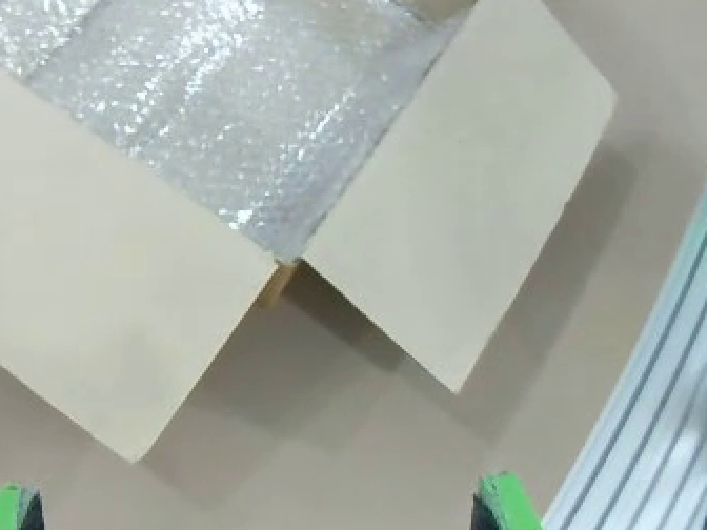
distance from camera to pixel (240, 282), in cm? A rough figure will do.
38 cm
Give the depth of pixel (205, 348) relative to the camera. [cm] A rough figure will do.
37 cm
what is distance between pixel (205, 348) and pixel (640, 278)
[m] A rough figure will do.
0.34 m
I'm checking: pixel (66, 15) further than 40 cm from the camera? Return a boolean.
True
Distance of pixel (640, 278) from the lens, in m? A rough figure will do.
0.55 m
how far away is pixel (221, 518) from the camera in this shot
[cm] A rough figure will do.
44 cm
